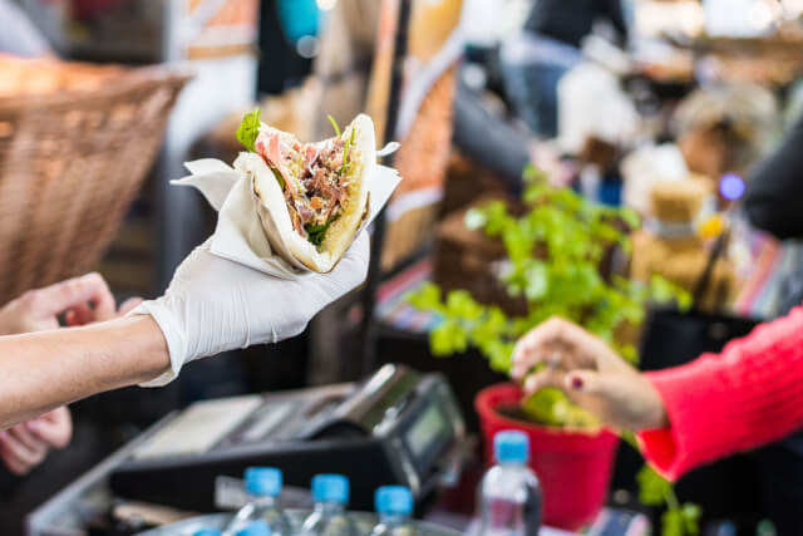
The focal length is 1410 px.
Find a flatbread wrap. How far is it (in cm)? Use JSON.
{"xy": [309, 188], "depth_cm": 94.6}
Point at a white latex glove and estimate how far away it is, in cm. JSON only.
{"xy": [241, 303], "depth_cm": 92.8}
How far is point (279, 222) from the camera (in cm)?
90.5
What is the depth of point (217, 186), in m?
0.954
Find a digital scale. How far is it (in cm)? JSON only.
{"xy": [303, 441], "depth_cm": 145.4}
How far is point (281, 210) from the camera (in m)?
0.908
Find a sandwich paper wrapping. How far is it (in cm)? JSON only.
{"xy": [246, 219], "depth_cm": 93.1}
